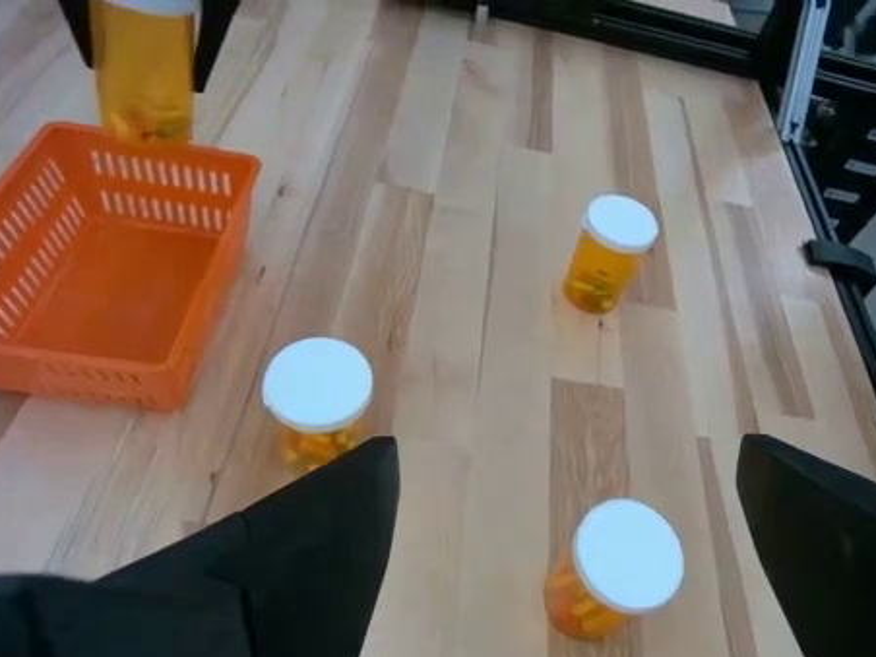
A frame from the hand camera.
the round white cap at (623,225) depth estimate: 0.375 m
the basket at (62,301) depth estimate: 0.332 m
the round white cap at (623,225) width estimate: 0.044 m
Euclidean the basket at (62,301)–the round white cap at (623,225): 0.313 m
